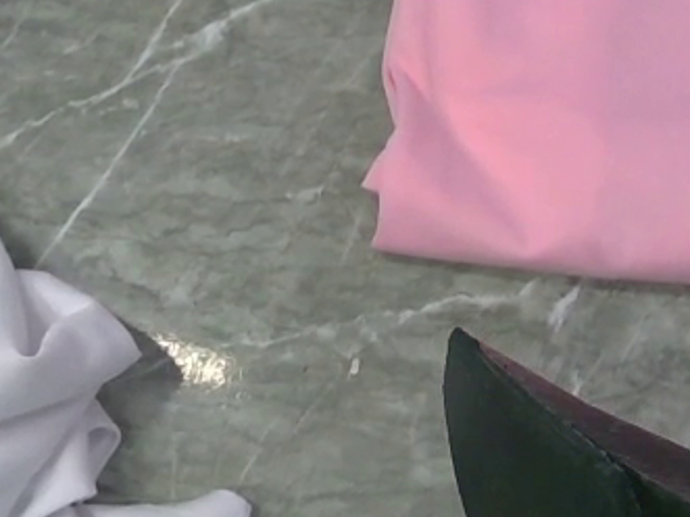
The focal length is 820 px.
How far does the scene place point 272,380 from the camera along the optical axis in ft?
1.186

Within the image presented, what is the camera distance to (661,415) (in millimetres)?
348

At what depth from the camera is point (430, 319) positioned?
365mm

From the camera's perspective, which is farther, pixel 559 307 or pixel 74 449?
pixel 559 307

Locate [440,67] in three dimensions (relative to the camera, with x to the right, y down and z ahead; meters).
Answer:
(0.042, -0.086, 0.378)

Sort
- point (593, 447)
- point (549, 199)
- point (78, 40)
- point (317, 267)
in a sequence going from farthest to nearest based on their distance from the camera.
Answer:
point (78, 40), point (317, 267), point (549, 199), point (593, 447)

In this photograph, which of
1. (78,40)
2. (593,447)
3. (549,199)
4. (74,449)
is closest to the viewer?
(593,447)

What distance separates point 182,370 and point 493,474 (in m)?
0.260

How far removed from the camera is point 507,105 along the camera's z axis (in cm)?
36.7

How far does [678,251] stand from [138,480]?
24.3cm

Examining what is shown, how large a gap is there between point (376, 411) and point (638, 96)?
173mm

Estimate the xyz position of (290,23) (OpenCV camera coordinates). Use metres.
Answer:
(-0.028, -0.119, 0.414)

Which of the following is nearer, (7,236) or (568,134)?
(568,134)

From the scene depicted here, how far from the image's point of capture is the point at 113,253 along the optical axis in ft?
1.260

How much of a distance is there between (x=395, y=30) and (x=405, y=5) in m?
0.013

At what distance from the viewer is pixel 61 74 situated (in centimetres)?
41.6

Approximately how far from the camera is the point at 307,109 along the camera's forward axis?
0.399 m

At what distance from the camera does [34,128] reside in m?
0.408

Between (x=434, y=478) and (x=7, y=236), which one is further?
(x=7, y=236)

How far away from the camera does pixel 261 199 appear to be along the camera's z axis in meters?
0.387

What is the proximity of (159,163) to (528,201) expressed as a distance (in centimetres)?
17.3

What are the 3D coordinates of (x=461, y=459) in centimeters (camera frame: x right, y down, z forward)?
(1.9, 3.4, 14.2)

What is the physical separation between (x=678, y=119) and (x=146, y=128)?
240 millimetres
